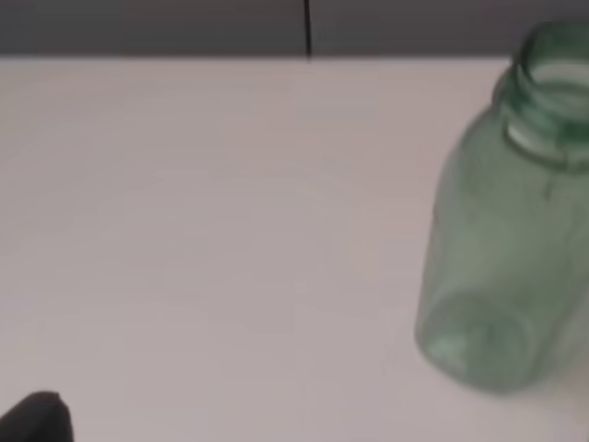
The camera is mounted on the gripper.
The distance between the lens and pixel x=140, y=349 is 408 millimetres.
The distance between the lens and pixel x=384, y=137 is 471 millimetres.
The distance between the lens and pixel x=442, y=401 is 391 millimetres.
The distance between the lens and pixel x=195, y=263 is 432 millimetres.
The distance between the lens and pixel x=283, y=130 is 475 millimetres.
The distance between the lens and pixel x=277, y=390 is 395 millimetres.
